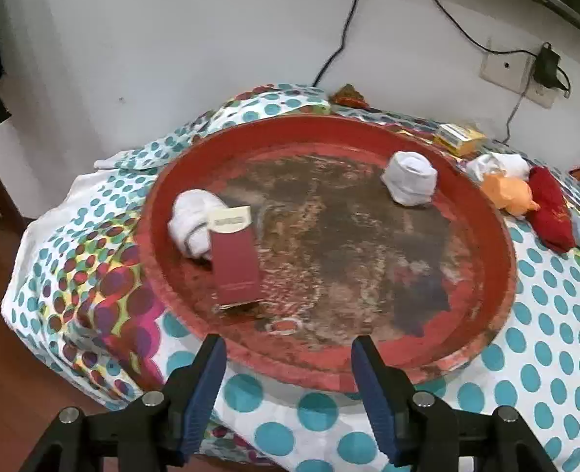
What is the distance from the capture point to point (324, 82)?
0.48m

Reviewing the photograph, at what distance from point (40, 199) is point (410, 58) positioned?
1.30 meters

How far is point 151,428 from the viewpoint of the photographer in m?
0.06

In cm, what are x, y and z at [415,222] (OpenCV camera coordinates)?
(12.3, -1.5, 27.5)

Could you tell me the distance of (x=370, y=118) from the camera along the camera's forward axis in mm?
453

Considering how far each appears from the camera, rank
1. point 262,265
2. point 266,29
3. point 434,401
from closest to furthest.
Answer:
point 434,401
point 262,265
point 266,29

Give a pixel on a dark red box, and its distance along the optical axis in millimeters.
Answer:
(235, 261), 181 millimeters

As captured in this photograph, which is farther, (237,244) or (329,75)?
(329,75)

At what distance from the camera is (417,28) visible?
0.37 meters

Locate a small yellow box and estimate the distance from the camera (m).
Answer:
[458, 138], 0.375 m

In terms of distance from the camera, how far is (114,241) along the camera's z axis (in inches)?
14.45

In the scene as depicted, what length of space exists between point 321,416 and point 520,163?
387 millimetres

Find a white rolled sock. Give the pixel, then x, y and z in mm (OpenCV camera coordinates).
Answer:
(191, 221), at (-74, -11, 216)

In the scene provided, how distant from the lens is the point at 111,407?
0.35m

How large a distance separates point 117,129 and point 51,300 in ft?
1.59

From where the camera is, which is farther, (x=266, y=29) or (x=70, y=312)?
(x=266, y=29)

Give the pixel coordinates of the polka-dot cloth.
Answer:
[551, 363]

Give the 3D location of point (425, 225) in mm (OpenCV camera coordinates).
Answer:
(133, -12, 273)

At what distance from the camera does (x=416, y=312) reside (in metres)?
0.20

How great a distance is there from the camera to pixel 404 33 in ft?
1.27

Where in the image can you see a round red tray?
(500,260)

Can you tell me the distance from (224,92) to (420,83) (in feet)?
1.20
